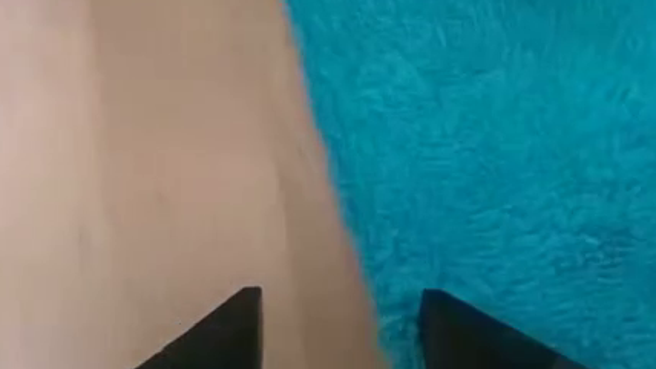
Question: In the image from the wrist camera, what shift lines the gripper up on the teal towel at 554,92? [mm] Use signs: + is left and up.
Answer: [-49, 46]

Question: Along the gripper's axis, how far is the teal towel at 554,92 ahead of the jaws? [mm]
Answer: 28

